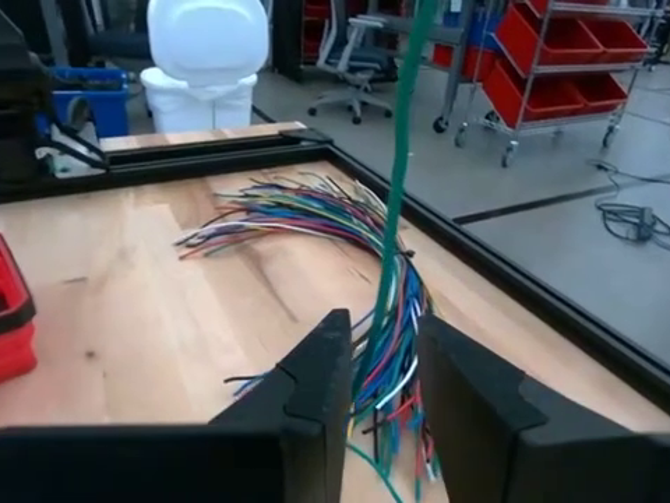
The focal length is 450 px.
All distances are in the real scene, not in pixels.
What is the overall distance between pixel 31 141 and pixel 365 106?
3561 millimetres

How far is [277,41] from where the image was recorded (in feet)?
14.06

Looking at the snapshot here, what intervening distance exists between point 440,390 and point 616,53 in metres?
3.60

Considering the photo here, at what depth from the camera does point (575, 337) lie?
0.34 metres

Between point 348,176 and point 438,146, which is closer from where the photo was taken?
point 348,176

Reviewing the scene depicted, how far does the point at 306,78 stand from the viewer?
4.45m

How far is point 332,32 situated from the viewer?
3390 millimetres

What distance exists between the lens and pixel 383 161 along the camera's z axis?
2.77 meters

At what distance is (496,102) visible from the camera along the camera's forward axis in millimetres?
2936

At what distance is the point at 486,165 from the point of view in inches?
112.06

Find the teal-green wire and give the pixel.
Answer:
[398,166]

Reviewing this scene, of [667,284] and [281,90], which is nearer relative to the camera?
[667,284]

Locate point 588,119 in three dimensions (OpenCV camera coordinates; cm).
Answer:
(176.5, -91.9, 309.9)

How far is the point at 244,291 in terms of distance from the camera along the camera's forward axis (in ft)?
1.22

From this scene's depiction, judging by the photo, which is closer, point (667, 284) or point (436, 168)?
point (667, 284)

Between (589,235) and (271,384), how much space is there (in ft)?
7.89

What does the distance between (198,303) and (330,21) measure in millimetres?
3535

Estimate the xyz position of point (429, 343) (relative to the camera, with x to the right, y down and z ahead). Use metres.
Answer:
(0.019, 0.019, 0.091)
